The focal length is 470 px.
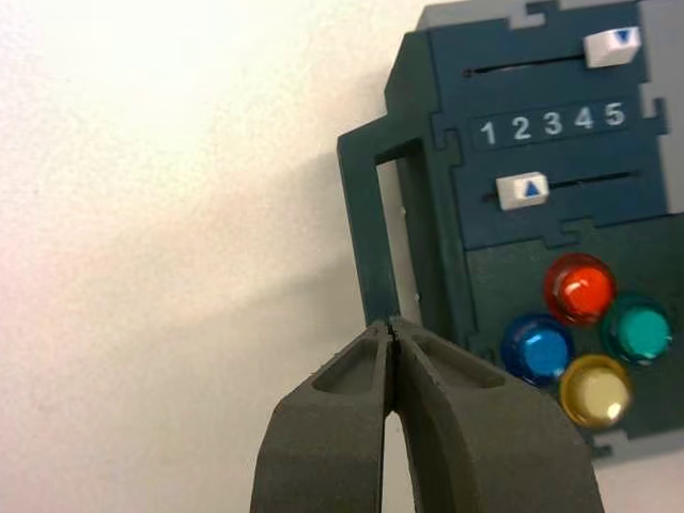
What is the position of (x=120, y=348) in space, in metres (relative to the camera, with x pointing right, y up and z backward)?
(-0.135, -0.057, -0.286)

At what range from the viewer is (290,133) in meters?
0.290

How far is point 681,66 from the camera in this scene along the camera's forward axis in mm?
209

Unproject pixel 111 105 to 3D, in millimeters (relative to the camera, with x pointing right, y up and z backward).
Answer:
(-140, 92, -286)

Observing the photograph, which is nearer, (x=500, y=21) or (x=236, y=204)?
(x=500, y=21)

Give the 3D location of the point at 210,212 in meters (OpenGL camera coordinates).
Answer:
(-0.081, 0.027, -0.288)

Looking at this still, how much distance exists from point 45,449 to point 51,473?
16 mm

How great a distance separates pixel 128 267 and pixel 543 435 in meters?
0.270

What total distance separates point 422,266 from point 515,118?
87mm

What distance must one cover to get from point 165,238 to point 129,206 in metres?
0.029

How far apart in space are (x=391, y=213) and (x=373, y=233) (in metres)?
0.091

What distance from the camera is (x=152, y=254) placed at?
0.942ft

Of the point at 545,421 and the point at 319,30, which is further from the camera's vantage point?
the point at 319,30

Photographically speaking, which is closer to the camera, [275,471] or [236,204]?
[275,471]

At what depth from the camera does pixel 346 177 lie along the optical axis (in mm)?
205

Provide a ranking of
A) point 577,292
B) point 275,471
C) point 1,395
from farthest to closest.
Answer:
point 1,395
point 577,292
point 275,471

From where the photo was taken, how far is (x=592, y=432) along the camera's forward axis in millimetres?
208

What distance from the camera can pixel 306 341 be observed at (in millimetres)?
291

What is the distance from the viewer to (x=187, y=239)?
11.33 inches

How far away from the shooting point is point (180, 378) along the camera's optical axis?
28.8cm

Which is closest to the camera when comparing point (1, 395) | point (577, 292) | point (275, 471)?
point (275, 471)

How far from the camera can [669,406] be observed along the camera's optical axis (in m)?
0.208

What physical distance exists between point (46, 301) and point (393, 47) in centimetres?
26.6
